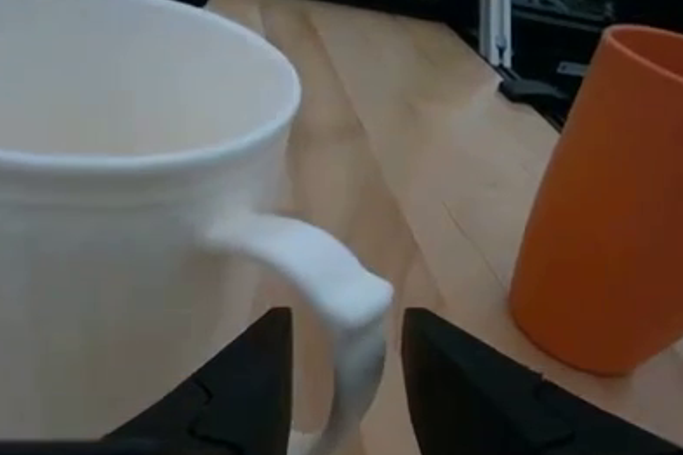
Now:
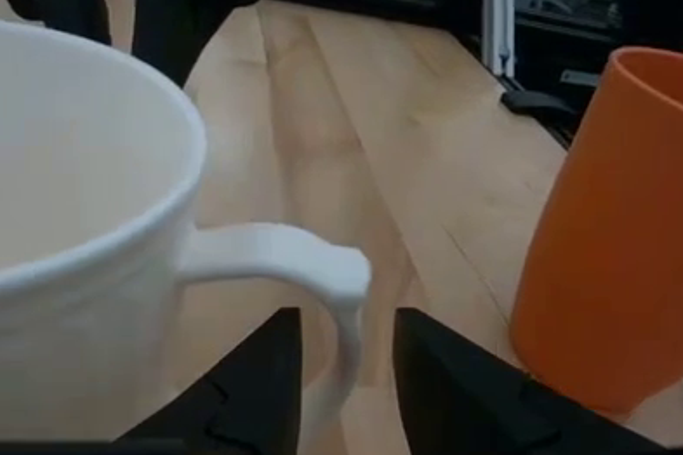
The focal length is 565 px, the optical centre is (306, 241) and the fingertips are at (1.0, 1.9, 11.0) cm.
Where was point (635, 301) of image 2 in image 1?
[628, 267]
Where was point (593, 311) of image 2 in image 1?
[589, 279]
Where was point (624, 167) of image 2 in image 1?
[616, 137]
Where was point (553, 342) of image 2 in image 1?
[550, 314]
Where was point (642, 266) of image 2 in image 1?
[634, 233]
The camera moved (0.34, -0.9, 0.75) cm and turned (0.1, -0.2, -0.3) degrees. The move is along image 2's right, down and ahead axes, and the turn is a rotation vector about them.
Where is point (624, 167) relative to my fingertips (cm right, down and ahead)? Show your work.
Same point in image 1: (616, 137)
Lens distortion: small
With the camera's turn undone = (616, 137) rotated by (-0.1, 0.2, 0.3) degrees = (619, 139)
Shift in y = 139 − 167 = -28 px
Pixels from centre = 139 − 241 = -102 px
Depth = (focal length × move down − pixels from centre × move ahead) / shift = (565 × (-0.9) − (-102) × 0.75) / (-28) = (-508.5 − (-76.5)) / (-28) = -432 / (-28) = 15.4 cm
Right of the camera = (x − centre x) × depth / focal length = (624 − 306) × 15.4 / 565 = 8.7 cm
Down from the camera = (y − centre y) × depth / focal length = (167 − 241) × 15.4 / 565 = -2.0 cm
Offset = (right, down, depth) − fingertips = (8.7, -2.0, 15.4) − (1.0, 1.9, 11.0) = (7.7, -3.9, 4.4) cm
Is that point where the fingertips would close? no
